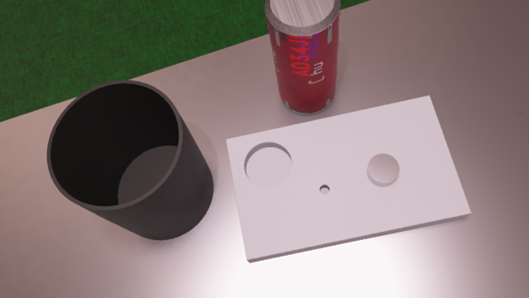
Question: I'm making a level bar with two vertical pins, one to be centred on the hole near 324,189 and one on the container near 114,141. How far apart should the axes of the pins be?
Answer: 0.14 m

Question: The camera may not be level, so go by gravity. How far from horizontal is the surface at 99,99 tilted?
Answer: 89°

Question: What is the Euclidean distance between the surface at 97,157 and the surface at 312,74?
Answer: 0.19 m

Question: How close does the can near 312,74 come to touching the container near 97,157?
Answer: 0.09 m

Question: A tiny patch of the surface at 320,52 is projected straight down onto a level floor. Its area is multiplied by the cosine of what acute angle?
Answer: 90°

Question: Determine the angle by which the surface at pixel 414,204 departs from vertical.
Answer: 90°

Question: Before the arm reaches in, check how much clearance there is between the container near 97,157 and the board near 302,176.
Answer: 0.02 m

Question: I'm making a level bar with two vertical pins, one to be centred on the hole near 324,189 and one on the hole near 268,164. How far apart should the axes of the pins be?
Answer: 0.05 m

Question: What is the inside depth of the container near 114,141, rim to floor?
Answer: 0.11 m

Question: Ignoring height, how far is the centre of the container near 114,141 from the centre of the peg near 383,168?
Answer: 0.19 m

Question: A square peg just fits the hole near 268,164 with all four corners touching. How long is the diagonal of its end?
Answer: 0.04 m

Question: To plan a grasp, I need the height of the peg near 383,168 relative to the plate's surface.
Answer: 0.01 m

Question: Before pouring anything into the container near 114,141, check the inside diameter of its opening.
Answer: 0.09 m

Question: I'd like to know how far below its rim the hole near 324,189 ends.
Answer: 0.01 m

